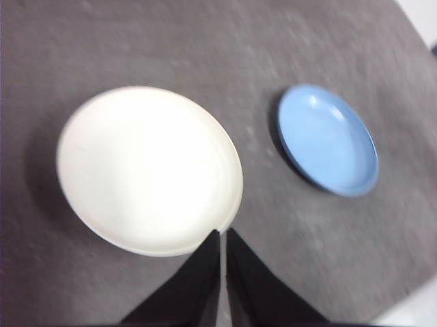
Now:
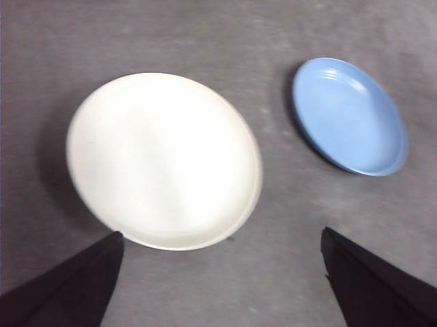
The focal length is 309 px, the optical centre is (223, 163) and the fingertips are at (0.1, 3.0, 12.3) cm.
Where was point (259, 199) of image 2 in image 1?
[238, 211]
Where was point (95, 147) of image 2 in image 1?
[85, 154]
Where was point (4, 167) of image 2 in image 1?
out of view
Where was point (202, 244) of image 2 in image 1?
[179, 252]
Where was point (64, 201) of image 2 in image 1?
[48, 204]
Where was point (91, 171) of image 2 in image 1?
[78, 176]
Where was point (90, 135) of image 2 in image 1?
[81, 142]
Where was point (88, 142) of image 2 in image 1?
[78, 149]
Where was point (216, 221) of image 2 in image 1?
[195, 230]
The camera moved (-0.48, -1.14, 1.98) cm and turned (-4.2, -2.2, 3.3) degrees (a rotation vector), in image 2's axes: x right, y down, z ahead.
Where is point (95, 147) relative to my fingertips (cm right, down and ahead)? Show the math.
Match in image 1: (85, 154)
Lens distortion: small
Without the rotation = (85, 154) rotated by (4.2, 2.2, -3.3) degrees = (98, 139)
Disparity in y = 139 - 147 = -8 px, too small to triangulate
Depth by eye ~ 31.9 cm
Right of the camera = (x - centre x) * depth / focal length = (95 - 223) * 31.9 / 309 = -13.2 cm
Down from the camera = (y - centre y) * depth / focal length = (147 - 163) * 31.9 / 309 = -1.7 cm
From the fingertips = (right, down, depth) - fingertips = (-13.2, -1.7, 31.9) - (0.1, 3.0, 12.3) = (-13.3, -4.7, 19.6) cm
Between the fingers? no
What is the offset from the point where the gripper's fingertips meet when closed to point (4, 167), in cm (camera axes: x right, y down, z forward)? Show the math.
Match in image 1: out of view, so can't triangulate
Depth by eye ~ 28.6 cm
Right of the camera ~ -20.1 cm
Down from the camera ~ 0.4 cm
From the fingertips = (right, down, depth) - fingertips = (-20.1, 0.4, 28.6) - (0.1, 3.0, 12.3) = (-20.2, -2.6, 16.3) cm
Between the fingers? no
